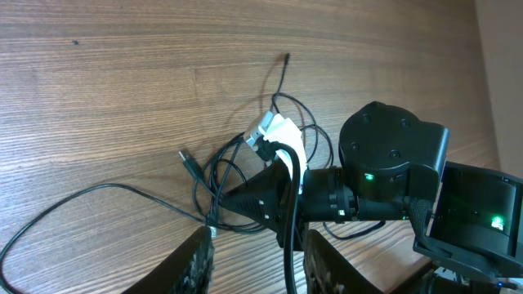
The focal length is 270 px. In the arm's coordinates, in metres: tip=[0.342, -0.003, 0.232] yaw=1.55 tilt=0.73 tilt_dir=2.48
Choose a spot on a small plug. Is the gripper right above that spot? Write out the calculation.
Small plug: pixel (193, 167)
Spot straight below the gripper: (159, 194)
Gap right in the image ≈ 0.039 m
Gap up in the image ≈ 0.033 m
Image right, in the arm's axes = (cos(yaw), sin(yaw)) = (cos(1.55), sin(1.55)) = (0.021, 1.000)
Image up, in the arm's axes = (-sin(yaw), cos(yaw)) = (-1.000, 0.021)
Move = gap right × image right + gap up × image up = 0.039 × (0.021, 1.000) + 0.033 × (-1.000, 0.021) = (-0.032, 0.040) m
New position = tip + move = (0.342, -0.003) + (-0.032, 0.040) = (0.310, 0.037) m
Distance to move = √((-0.032)² + 0.040²) = 0.051 m
Lined up (within 0.02 m)? 0.051 ≥ 0.02, so no
